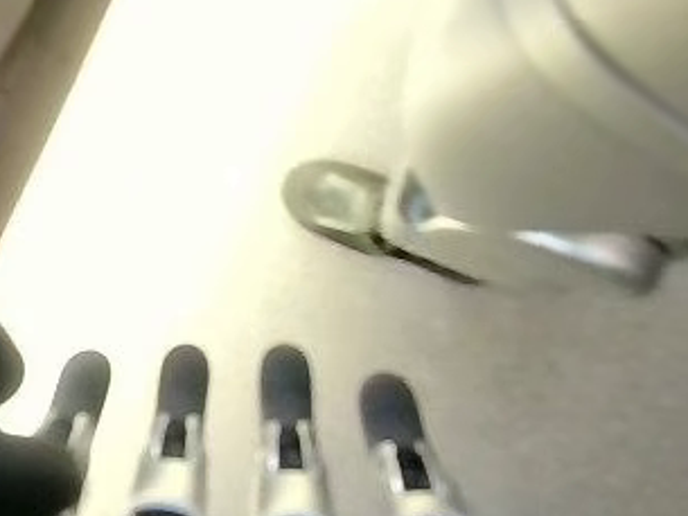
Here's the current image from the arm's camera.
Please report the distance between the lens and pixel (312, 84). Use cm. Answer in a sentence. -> Pixel (312, 84) appears at a camera distance of 59.9 centimetres.
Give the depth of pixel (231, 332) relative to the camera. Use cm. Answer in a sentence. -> Along the camera's viewing axis, pixel (231, 332) is 61.4 centimetres out.
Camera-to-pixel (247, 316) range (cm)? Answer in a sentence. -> In this image, the depth of pixel (247, 316) is roughly 61.2 centimetres.
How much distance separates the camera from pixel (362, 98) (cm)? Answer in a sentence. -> The range from the camera to pixel (362, 98) is 59.4 centimetres.
